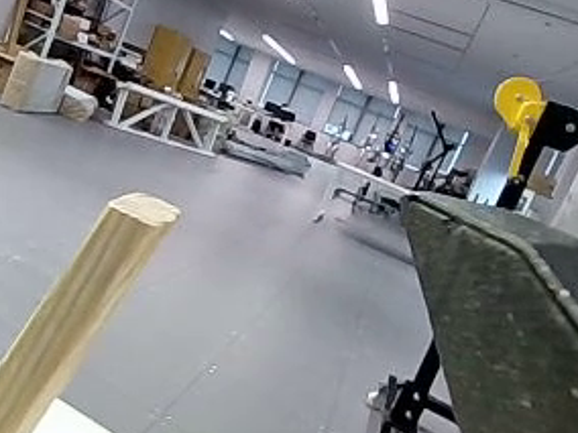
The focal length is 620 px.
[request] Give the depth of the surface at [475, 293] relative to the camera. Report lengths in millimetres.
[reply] Roughly 83 millimetres.
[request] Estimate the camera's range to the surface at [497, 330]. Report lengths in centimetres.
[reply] 7.8 centimetres, roughly.
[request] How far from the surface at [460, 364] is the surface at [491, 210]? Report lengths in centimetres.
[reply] Estimated: 2.1 centimetres.
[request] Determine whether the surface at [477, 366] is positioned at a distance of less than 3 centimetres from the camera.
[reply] No.
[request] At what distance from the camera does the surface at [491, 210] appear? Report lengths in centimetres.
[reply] It's 8.9 centimetres away.
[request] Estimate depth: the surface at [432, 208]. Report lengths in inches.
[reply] Estimated at 3.7 inches.
